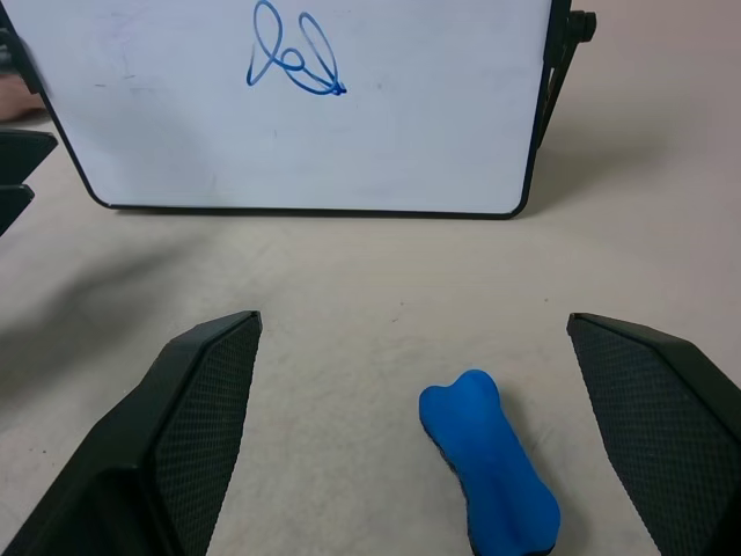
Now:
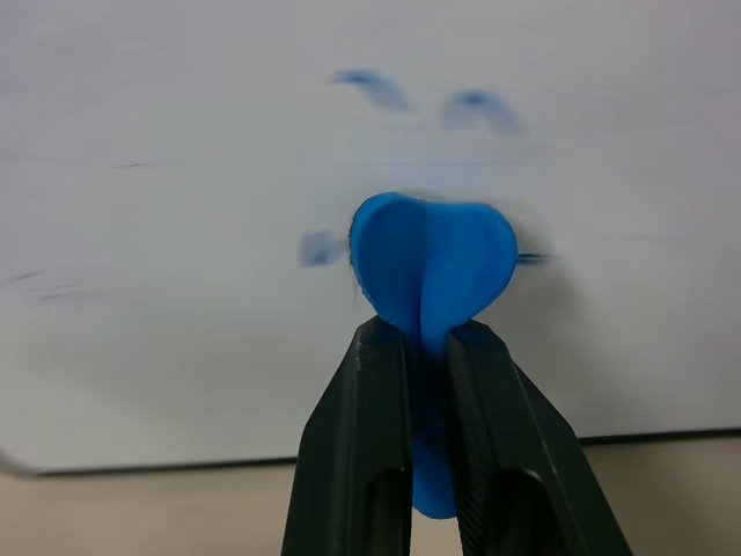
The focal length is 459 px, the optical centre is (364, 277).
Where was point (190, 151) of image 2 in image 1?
[173, 23]
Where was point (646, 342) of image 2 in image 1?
[369, 142]
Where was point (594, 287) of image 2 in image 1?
[340, 108]
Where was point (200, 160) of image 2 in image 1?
[177, 28]
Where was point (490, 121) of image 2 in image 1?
[287, 24]
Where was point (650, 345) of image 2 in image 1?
[370, 144]
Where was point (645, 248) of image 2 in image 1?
[358, 90]
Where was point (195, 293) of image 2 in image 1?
[171, 92]
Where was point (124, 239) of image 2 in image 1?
[143, 61]
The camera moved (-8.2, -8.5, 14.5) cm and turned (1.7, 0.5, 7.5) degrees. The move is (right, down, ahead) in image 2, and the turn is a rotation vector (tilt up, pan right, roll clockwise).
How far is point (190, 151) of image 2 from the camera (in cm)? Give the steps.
In image 1: (173, 23)
Lens distortion: small
Corrected for the turn = (173, 23) rotated by (-1.7, -0.5, -7.5) degrees = (141, 66)
Shift in y = 66 - 151 = -85 px
Pixels from centre = 66 - 277 = -211 px
Depth = (focal length · move down - pixels from centre · move ahead) / shift = (459 · (-8.5) - (-211) · 14.5) / (-85) = (-3901.5 - (-3059.5)) / (-85) = -842 / (-85) = 9.9 cm
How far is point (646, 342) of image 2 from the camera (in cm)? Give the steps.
In image 1: (369, 142)
Lens distortion: small
Corrected for the turn = (369, 142) rotated by (-1.7, -0.5, -7.5) degrees = (348, 157)
Shift in x = 348 - 646 = -298 px
Pixels from centre = 348 - 364 = -16 px
Depth = (focal length · move right - pixels from centre · move ahead) / shift = (459 · (-8.2) - (-16) · 14.5) / (-298) = (-3763.8 - (-232)) / (-298) = -3531.8 / (-298) = 11.9 cm
